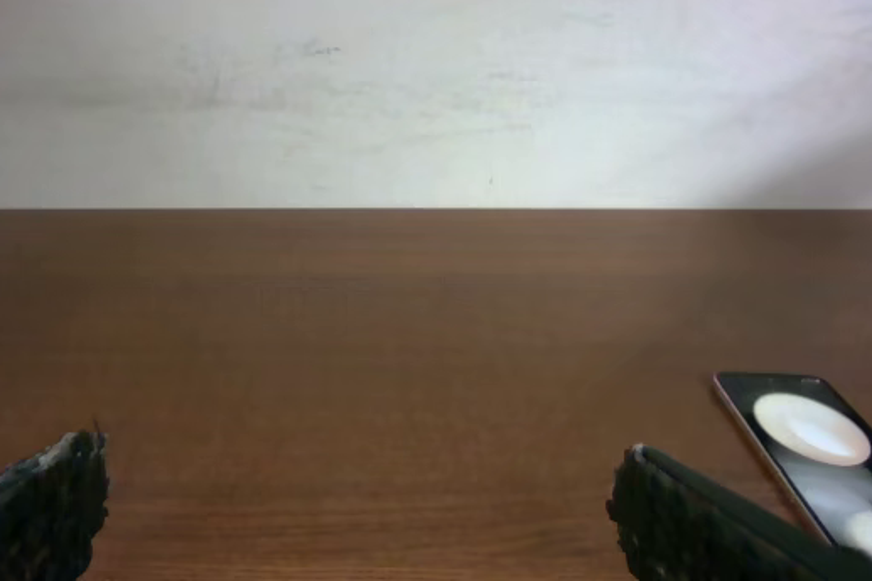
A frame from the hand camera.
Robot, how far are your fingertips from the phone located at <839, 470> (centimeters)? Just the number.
34.2
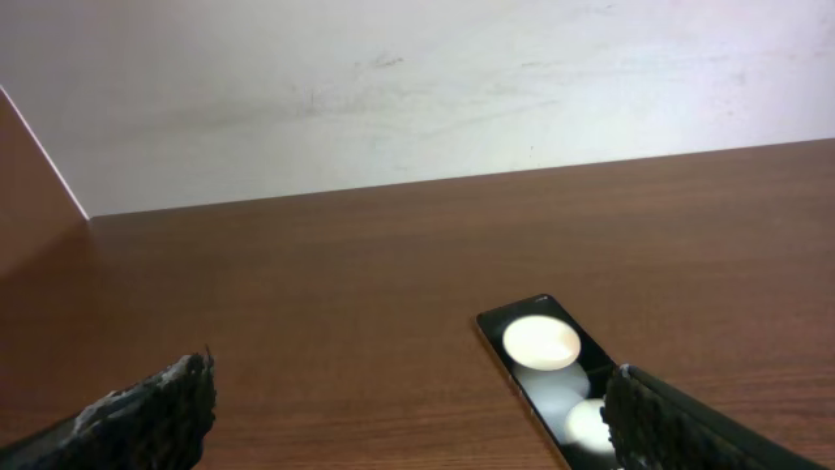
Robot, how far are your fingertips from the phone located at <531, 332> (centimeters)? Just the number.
26.7
